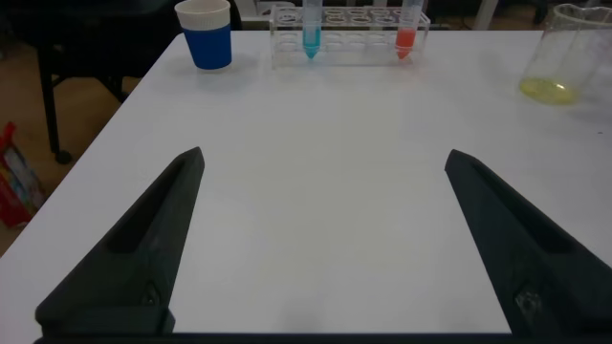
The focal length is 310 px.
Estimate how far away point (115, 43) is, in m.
0.946
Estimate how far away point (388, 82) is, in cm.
45.9
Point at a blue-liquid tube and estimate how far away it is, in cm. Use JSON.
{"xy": [313, 33], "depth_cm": 46.4}
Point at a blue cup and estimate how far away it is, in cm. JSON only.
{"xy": [203, 14], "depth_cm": 41.2}
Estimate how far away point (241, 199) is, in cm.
29.5
